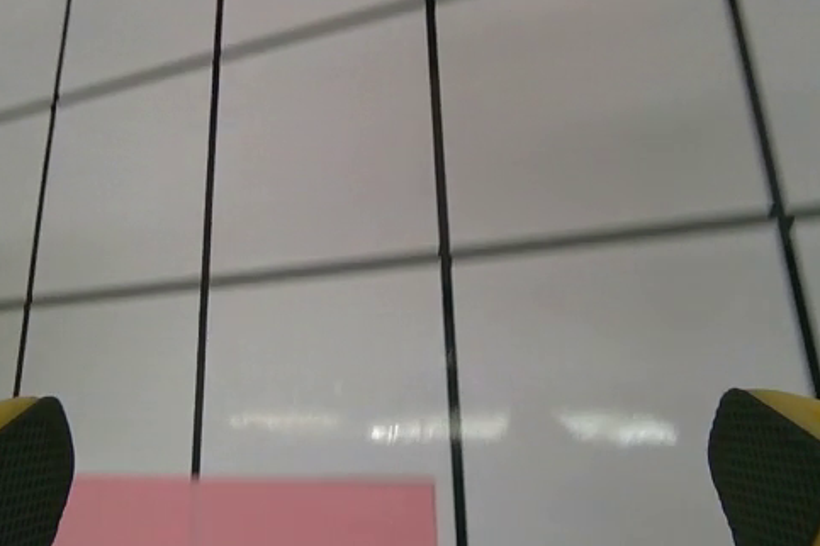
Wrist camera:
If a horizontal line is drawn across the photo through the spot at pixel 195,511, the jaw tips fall above it.
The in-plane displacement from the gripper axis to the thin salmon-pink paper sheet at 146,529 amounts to 8.6 cm left and 15.2 cm down.
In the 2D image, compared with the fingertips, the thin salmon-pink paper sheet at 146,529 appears lower.
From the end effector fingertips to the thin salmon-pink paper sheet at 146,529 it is 19.8 cm.
